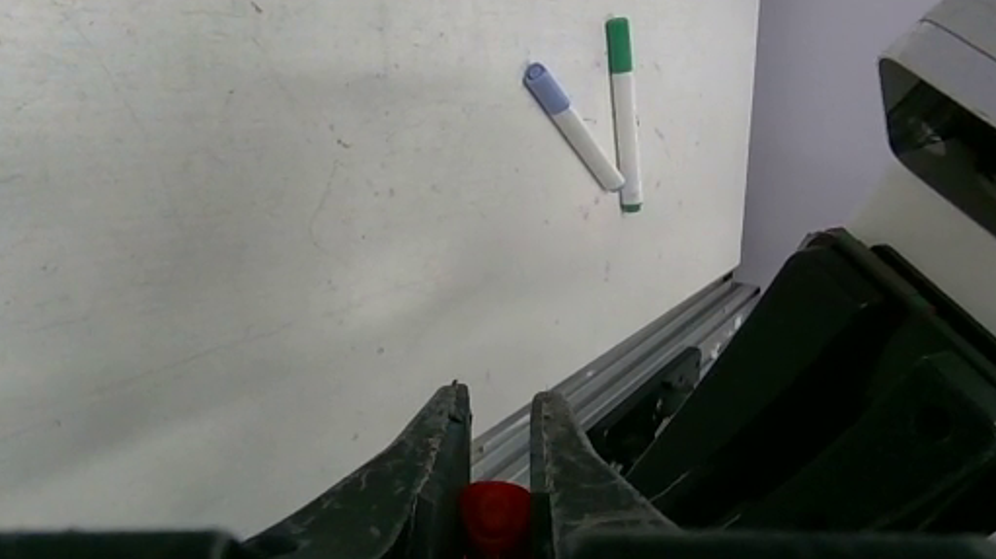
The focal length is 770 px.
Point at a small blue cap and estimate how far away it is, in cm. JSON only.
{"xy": [542, 88], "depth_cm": 39.0}
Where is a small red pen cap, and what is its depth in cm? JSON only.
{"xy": [496, 513], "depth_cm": 12.0}
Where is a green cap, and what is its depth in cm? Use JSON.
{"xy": [616, 30], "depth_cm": 45.1}
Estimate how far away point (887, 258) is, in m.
0.178
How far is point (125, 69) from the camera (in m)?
0.210
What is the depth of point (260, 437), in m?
0.273
